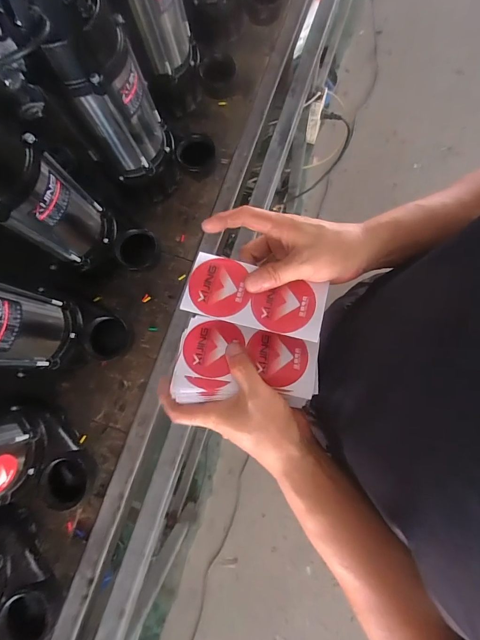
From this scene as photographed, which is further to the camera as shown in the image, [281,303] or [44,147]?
[44,147]

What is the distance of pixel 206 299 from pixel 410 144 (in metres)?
1.720

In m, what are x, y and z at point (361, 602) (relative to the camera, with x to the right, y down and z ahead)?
(0.104, 0.237, 0.301)

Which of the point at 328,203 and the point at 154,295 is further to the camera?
the point at 328,203

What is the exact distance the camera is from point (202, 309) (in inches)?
14.10

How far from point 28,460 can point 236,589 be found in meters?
1.208

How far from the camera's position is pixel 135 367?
0.647 metres

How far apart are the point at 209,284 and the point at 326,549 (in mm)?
269

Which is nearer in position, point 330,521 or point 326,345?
point 330,521

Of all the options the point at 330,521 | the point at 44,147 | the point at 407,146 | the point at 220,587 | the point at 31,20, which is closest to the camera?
the point at 330,521

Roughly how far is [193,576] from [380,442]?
56.57 inches

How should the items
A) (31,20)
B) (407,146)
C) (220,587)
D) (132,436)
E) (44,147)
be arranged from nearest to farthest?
(31,20), (132,436), (44,147), (220,587), (407,146)

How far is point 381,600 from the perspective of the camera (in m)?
0.291

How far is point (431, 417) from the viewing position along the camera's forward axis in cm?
21.0

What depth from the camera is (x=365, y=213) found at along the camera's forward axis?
1.578 m

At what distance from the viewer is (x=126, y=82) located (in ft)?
1.471

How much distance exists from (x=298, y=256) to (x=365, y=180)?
1444 millimetres

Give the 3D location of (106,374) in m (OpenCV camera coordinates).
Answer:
(-0.248, 0.099, 0.654)

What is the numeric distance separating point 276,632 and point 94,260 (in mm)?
1532

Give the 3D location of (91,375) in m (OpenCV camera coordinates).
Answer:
(-0.276, 0.102, 0.657)

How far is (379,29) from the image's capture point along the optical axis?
1706mm

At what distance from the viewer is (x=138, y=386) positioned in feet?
2.105

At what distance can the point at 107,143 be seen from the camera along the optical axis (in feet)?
1.744
